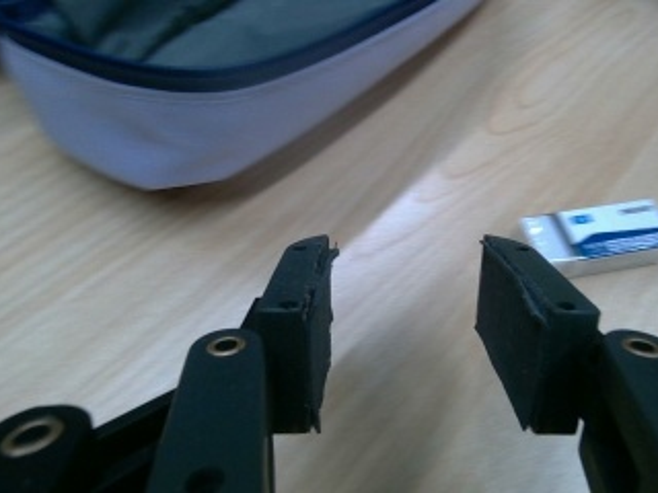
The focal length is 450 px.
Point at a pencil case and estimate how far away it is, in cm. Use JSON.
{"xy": [171, 87], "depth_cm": 10.6}
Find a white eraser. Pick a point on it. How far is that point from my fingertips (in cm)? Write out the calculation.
Where the fingertips would meet: pixel (400, 276), depth ≈ 11.4 cm
White eraser: pixel (599, 239), depth ≈ 13.3 cm
Ahead = object depth - fingertip depth = 13.3 - 11.4 = 1.9 cm
Right of the fingertips ≈ 6.1 cm
Down from the fingertips ≈ -1.0 cm
Straight-line distance = sqrt(ahead^2 + right^2 + down^2) = sqrt(1.9^2 + 6.1^2 + (-1.0)^2) = 6.5 cm
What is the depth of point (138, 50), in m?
0.180
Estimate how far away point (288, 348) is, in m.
0.072
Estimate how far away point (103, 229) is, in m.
0.143
